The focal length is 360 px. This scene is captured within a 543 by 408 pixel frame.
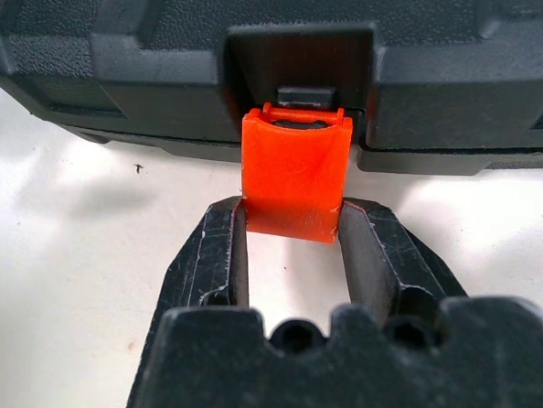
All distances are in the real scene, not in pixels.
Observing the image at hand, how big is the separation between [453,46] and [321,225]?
5.7 centimetres

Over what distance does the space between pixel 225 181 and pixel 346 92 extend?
0.067m

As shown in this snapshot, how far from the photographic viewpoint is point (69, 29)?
9.4 cm

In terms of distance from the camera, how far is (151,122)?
0.349 feet

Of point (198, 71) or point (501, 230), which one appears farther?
point (501, 230)

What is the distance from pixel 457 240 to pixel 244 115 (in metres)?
0.081

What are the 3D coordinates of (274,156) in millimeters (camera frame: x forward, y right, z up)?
(97, 1, 13)

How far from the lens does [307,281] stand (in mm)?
124

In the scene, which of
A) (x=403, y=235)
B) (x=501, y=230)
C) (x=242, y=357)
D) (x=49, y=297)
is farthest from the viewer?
(x=49, y=297)

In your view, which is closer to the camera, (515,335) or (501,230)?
(515,335)

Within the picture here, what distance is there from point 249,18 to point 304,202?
4.9 centimetres

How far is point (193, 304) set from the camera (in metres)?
0.063

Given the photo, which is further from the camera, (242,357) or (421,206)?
(421,206)

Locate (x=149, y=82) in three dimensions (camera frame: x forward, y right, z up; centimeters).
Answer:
(8.6, -3.0, 2.9)

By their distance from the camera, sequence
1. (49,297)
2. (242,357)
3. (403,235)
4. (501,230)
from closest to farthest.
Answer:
(242,357), (403,235), (501,230), (49,297)

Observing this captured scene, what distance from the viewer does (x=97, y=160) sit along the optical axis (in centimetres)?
15.9

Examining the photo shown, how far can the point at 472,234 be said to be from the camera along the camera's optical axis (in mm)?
120

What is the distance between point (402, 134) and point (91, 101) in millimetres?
89

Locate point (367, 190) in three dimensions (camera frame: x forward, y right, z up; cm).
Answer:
(12.8, 3.4, 0.5)

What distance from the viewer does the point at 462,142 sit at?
8.8 cm

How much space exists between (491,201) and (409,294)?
7.4 cm

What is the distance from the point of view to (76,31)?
9.3 centimetres

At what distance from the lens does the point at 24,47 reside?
9.8cm
